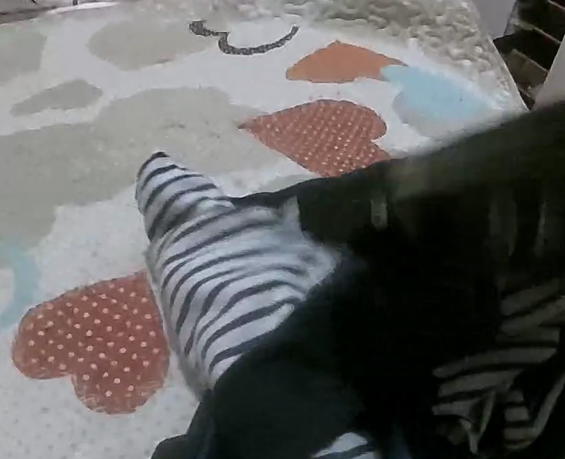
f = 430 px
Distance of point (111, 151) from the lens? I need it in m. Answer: 0.22 meters.
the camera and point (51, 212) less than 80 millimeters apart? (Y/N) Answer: N.
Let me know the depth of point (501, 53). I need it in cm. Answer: 190 centimeters.
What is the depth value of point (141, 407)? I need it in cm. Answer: 12 centimeters.
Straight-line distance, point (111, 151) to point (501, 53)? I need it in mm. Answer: 2257 millimeters.
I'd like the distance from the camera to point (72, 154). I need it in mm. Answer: 218 millimeters.
